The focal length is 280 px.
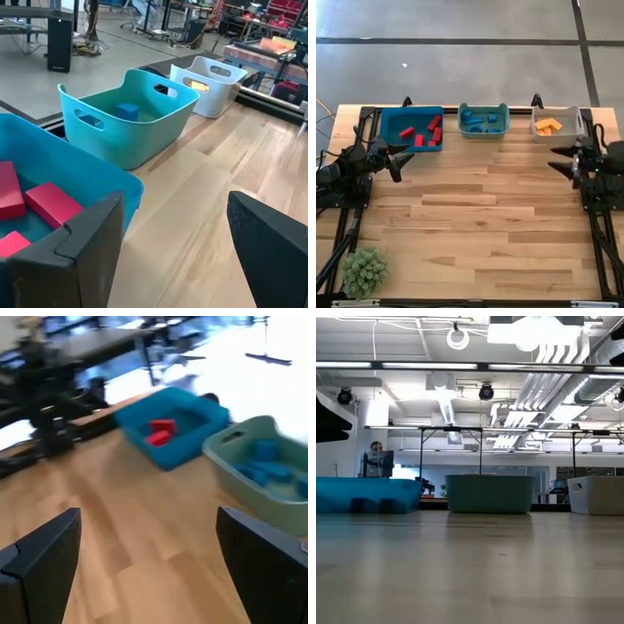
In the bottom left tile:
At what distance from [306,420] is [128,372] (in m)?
1.865

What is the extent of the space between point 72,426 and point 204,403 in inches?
14.36

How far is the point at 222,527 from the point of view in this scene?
0.339 feet

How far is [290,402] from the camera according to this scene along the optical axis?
7.929 feet

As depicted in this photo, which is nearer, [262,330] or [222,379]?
[222,379]

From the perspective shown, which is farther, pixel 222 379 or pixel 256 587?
pixel 222 379

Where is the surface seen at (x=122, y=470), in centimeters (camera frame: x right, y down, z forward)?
(-7.1, 0.1, 61.8)

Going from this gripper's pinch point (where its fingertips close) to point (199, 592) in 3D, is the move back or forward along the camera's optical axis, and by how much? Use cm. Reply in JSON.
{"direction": "forward", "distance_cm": 25.4}

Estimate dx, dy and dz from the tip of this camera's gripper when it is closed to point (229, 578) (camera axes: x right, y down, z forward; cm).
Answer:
(9.9, 12.3, 26.3)

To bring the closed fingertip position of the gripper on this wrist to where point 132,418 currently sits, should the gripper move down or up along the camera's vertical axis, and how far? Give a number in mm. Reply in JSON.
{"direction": "up", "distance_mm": 159}

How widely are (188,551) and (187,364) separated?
3636 mm

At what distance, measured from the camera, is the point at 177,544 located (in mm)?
430

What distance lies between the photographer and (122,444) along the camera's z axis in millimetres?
712

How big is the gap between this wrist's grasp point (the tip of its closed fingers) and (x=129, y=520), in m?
0.390

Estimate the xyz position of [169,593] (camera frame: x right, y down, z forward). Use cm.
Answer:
(2.0, 16.4, 36.9)

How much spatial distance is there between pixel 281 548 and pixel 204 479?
47.2 centimetres

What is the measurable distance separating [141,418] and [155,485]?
276 mm

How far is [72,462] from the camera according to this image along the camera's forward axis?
2.281ft

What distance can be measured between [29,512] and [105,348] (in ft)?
2.678

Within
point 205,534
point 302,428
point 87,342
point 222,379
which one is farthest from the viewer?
point 222,379

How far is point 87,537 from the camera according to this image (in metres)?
0.478

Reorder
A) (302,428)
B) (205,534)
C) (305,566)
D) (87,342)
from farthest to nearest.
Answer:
(302,428), (87,342), (205,534), (305,566)

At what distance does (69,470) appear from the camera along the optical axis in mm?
668

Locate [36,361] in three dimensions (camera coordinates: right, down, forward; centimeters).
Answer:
(-24.9, -22.9, 56.2)

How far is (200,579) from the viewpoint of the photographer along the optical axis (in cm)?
37.8

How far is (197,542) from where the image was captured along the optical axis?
426 mm

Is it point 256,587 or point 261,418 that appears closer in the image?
point 256,587
